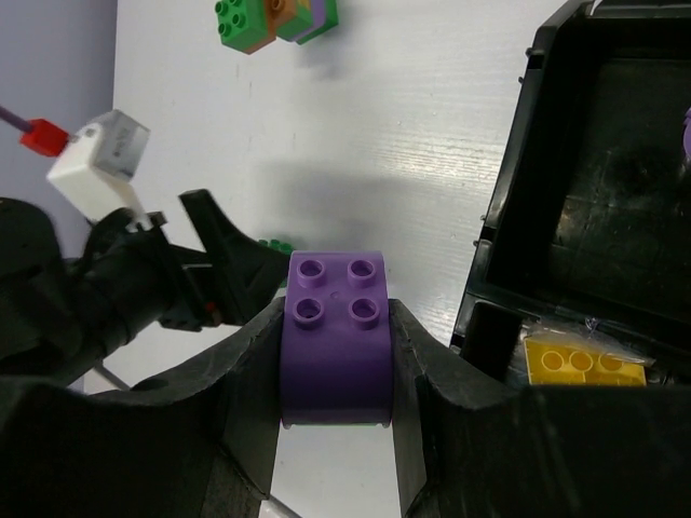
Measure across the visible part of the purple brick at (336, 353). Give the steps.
Physical size ≈ 5.7 cm
Opposite edges: (336, 253), (336, 424)
Size in pixels = 424 - 253 = 171 px
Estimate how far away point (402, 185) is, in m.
0.342
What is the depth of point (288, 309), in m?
0.132
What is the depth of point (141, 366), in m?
0.605
